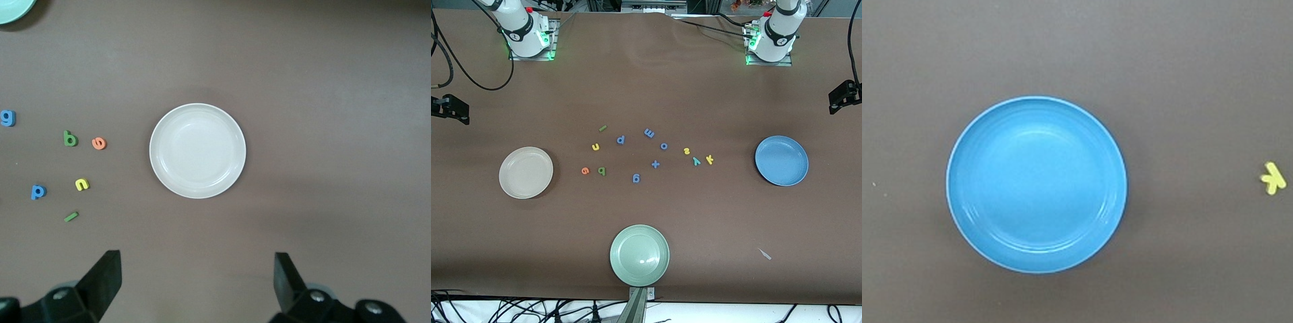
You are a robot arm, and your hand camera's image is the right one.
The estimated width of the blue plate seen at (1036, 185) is 19.9 cm.
